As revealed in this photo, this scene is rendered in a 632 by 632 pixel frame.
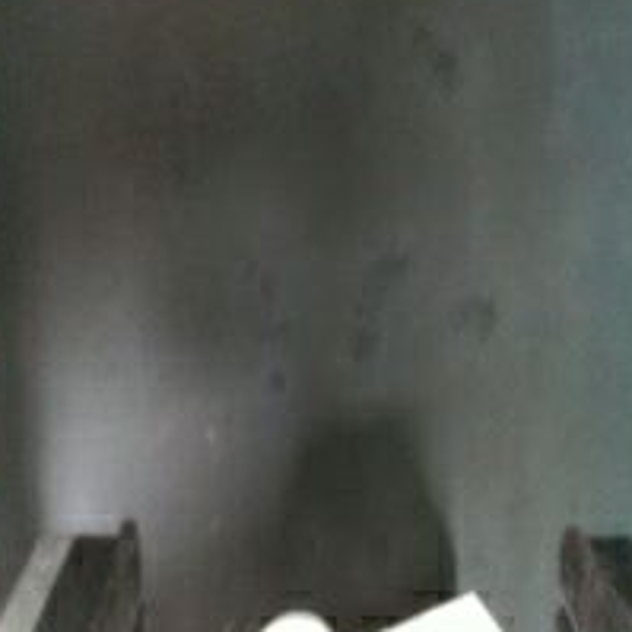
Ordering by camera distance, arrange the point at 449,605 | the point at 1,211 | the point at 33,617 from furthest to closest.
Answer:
the point at 449,605 → the point at 1,211 → the point at 33,617

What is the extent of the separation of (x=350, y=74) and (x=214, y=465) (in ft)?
0.202

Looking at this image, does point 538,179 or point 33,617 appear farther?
point 538,179

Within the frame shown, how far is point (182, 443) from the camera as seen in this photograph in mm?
116

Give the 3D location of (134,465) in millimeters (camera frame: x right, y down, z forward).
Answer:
(-41, 19, 114)

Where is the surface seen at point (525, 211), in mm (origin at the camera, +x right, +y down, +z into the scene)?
(57, -16, 137)

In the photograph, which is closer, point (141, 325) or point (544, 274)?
point (141, 325)

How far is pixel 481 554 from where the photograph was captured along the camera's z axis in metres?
0.143

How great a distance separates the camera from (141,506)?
0.115 metres

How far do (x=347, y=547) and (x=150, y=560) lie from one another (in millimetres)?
49

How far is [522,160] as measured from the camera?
13.5cm

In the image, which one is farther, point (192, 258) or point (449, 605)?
point (449, 605)

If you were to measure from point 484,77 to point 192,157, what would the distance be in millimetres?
75

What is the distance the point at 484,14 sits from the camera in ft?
0.420

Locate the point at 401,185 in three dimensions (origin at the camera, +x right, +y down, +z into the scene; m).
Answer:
(0.022, -0.018, 0.126)

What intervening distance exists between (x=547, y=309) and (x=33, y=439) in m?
0.131

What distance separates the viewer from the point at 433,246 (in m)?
0.130

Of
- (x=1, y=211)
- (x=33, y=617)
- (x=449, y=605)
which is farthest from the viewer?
(x=449, y=605)

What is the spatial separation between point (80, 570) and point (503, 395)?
11.0 cm

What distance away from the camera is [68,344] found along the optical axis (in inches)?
4.23

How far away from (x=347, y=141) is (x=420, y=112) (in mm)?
20

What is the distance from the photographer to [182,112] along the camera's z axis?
0.110 metres

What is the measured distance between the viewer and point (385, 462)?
13.2 cm
